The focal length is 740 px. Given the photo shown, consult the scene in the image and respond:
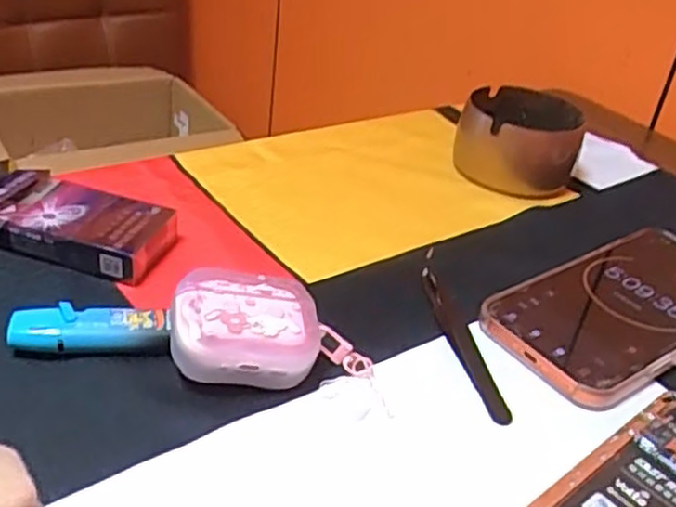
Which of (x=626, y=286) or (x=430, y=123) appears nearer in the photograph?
(x=626, y=286)

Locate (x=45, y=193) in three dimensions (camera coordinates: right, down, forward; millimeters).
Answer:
(-163, -33, 413)

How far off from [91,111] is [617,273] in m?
0.852

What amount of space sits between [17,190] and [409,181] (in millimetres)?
254

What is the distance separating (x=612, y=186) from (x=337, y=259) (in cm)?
24.2

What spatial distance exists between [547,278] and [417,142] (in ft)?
0.627

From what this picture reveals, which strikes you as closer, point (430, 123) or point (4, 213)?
point (4, 213)

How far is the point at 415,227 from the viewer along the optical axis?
46.9 cm

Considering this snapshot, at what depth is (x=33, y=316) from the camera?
33.5 cm

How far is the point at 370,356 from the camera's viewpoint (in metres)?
0.354

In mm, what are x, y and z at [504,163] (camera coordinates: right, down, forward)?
(114, -61, 510)

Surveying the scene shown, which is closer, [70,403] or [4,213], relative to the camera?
[70,403]

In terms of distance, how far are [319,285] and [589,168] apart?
25.3 cm

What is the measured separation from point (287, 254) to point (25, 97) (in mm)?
747

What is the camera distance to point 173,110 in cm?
109.0

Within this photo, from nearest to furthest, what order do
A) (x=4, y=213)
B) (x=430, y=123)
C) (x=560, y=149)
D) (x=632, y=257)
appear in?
(x=4, y=213) < (x=632, y=257) < (x=560, y=149) < (x=430, y=123)

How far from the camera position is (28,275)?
0.384 m

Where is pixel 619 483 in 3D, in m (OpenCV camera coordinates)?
(0.112, 0.092, 0.297)

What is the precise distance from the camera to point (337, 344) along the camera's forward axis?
353mm

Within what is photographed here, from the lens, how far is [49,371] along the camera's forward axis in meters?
0.332

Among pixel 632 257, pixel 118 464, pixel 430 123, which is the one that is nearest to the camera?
pixel 118 464

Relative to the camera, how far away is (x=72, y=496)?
277 millimetres

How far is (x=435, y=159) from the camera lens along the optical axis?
1.802ft
